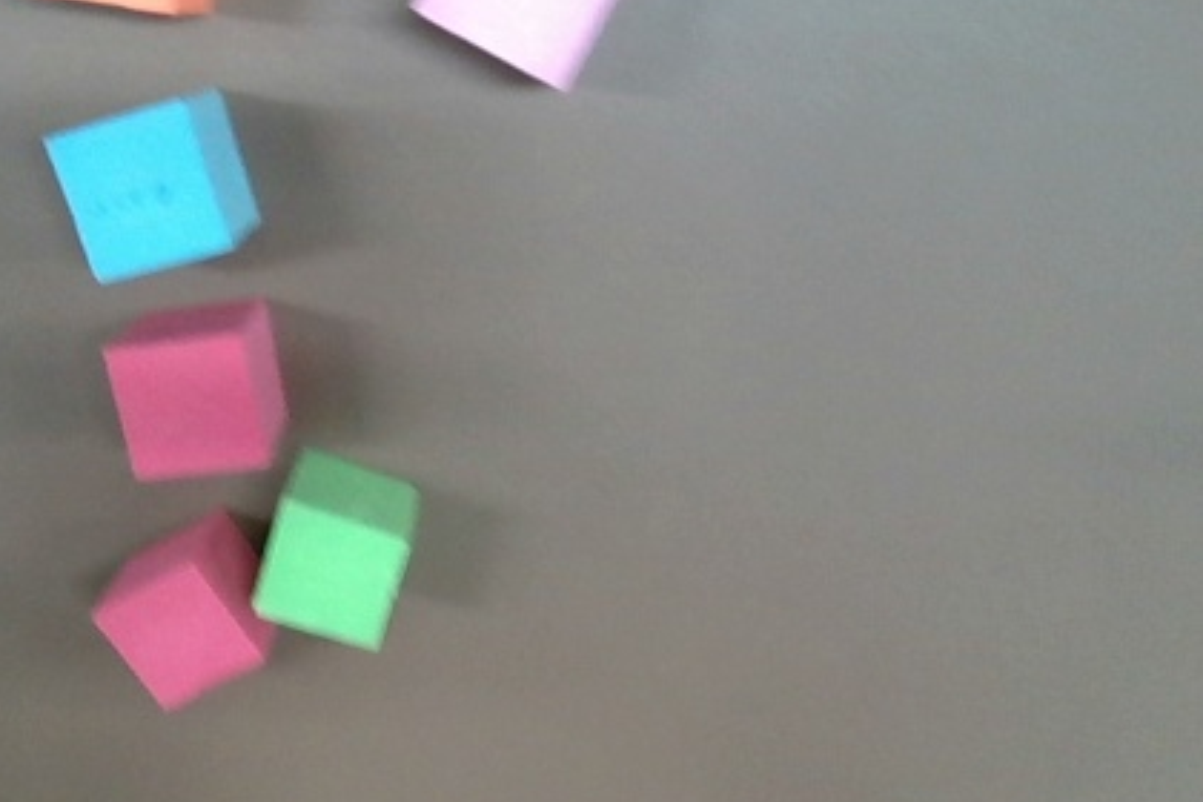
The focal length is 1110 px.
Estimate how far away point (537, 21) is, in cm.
40.7
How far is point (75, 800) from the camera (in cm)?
63.7
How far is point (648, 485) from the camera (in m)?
0.535
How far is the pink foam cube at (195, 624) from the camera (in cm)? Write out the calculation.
Actual size ≈ 7.7 cm
Endpoints: (152, 545), (226, 681)
Apparent size = √((226 - 152)² + (681 - 545)²) = 155 px
Distance = focal length · actual size / apparent size = 1110 · 7.7 / 155 = 55.1 cm
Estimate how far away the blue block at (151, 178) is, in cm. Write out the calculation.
Actual size ≈ 6.0 cm
Endpoints: (132, 112), (178, 266)
Apparent size = √((178 - 132)² + (266 - 112)²) = 161 px
Distance = focal length · actual size / apparent size = 1110 · 6.0 / 161 = 41.4 cm
